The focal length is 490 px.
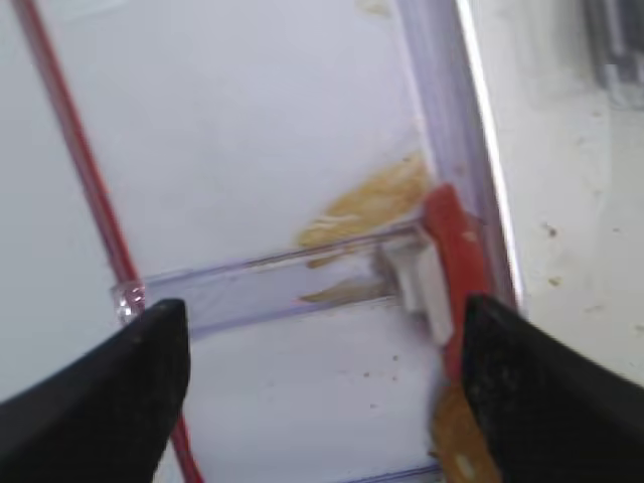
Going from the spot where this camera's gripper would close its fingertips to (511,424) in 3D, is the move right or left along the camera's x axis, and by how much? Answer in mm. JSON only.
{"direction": "right", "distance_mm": 35}

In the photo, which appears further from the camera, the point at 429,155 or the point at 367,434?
the point at 367,434

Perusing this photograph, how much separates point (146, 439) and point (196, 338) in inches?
6.53

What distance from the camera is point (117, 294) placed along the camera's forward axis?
25.1 cm

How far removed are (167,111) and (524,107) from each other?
0.167 metres

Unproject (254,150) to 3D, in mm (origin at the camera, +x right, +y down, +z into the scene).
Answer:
(-33, -33, 236)

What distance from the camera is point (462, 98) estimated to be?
0.755 ft

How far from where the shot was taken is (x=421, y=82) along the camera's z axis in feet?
0.751

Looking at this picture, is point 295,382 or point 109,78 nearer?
point 109,78

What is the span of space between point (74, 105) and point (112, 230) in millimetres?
61

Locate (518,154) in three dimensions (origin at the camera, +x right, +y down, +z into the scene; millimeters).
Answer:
(93, -30, 235)

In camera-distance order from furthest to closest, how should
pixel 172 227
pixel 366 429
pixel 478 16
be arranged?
pixel 366 429 > pixel 172 227 > pixel 478 16

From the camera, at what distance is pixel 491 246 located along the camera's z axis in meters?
0.241

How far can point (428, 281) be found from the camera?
20.2cm

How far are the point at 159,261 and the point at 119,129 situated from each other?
0.218ft

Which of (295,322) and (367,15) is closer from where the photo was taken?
(367,15)

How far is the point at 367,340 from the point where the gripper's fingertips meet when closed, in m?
0.143

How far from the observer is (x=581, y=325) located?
10.00 inches

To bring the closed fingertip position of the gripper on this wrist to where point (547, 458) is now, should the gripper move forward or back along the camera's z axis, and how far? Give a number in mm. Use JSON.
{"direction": "back", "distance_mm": 41}

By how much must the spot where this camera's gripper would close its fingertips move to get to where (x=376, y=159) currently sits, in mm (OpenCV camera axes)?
(25, -56, 116)

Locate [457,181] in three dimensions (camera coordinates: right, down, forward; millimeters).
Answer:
(65, -18, 239)

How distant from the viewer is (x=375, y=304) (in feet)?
0.830

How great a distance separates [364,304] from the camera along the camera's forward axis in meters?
0.253

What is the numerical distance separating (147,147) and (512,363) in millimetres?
195

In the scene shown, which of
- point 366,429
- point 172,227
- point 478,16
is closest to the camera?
point 478,16

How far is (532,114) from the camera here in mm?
231

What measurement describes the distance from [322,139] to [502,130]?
0.085m
